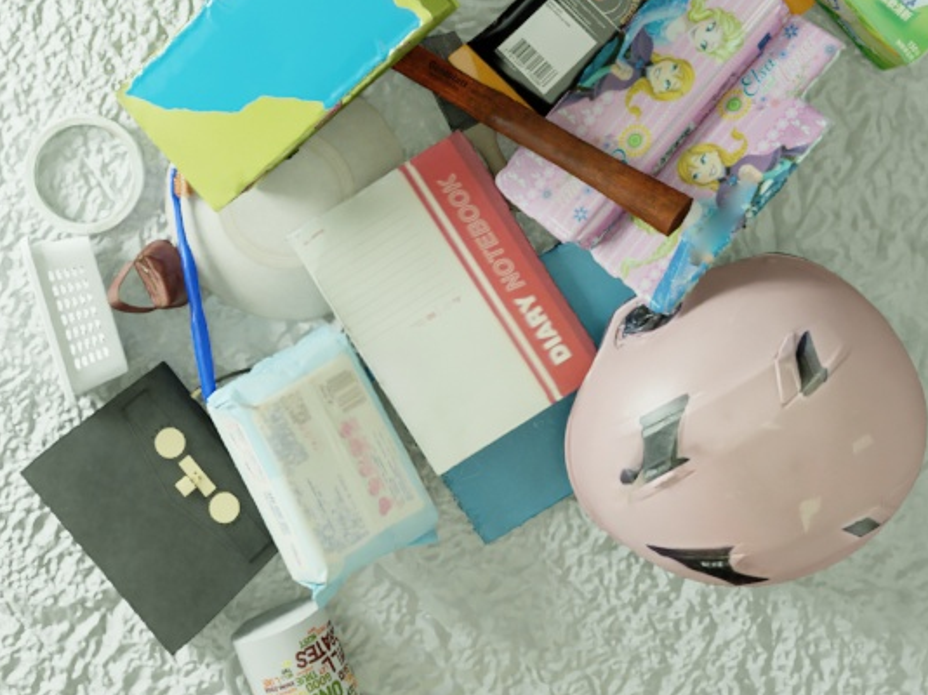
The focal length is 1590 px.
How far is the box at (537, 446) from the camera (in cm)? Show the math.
Edge pixels: (600, 266), (480, 539)
Physical size ≈ 22.3 cm
Size in the image = √((600 − 480)² + (539 − 266)²) = 298 px
Depth = focal length × physical size / size in the image = 1590 × 22.3 / 298 = 119.0 cm
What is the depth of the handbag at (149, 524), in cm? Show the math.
Edge pixels: (87, 416), (234, 599)
Physical size ≈ 17.8 cm
Size in the image = √((234 − 87)² + (599 − 416)²) = 235 px
Depth = focal length × physical size / size in the image = 1590 × 17.8 / 235 = 120.4 cm
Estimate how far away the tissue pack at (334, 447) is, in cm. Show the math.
Edge pixels: (268, 356), (375, 559)
Physical size ≈ 17.0 cm
Size in the image = √((375 − 268)² + (559 − 356)²) = 229 px
Depth = focal length × physical size / size in the image = 1590 × 17.0 / 229 = 118.0 cm
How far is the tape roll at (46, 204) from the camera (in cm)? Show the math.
Edge pixels: (85, 115), (85, 235)
Physical size ≈ 9.3 cm
Size in the image = 235 − 115 = 120 px
Depth = focal length × physical size / size in the image = 1590 × 9.3 / 120 = 123.2 cm
